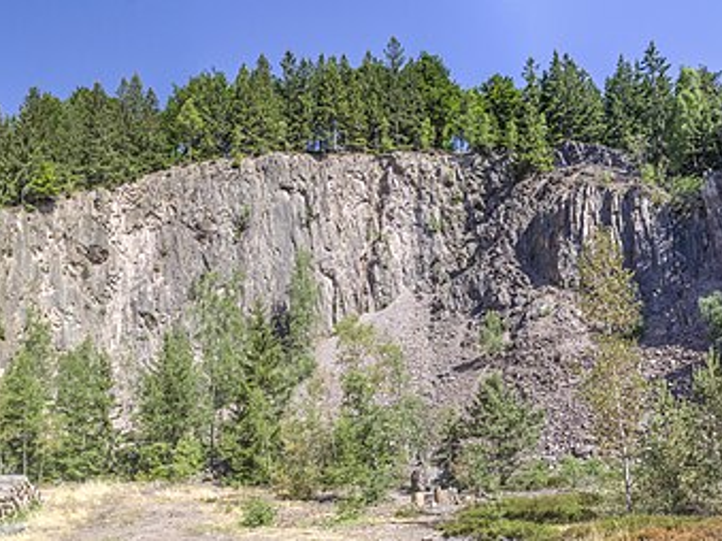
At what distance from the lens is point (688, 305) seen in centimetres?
6918

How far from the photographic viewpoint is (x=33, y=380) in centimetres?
5113

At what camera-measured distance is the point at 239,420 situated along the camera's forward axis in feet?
169

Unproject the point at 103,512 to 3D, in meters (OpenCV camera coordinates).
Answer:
(-9.80, 9.25, 34.17)

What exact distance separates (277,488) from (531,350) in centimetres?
3282

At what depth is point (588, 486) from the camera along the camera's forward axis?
43.8 metres

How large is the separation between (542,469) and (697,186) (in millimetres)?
38293

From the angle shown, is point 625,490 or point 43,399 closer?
point 625,490

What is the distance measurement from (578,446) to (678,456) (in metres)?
30.1

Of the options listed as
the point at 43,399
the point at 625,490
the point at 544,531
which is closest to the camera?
the point at 544,531

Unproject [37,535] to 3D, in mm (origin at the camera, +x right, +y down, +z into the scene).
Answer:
(-9718, 7999, 27035)

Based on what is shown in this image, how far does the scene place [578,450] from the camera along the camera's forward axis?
57029 mm

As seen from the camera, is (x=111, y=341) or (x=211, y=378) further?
(x=111, y=341)

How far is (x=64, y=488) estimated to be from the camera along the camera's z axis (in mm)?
41417

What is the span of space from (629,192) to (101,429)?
49723mm

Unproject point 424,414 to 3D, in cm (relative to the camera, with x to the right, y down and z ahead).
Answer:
(432, 959, 5855)

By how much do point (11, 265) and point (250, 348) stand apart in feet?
95.9

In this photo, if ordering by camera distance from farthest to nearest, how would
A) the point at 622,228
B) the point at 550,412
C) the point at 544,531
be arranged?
the point at 622,228 > the point at 550,412 > the point at 544,531

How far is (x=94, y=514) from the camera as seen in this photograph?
110ft

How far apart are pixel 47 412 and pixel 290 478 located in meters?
25.0

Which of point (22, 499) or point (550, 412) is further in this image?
point (550, 412)

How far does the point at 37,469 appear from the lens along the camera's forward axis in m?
51.3

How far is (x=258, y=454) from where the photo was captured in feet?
162
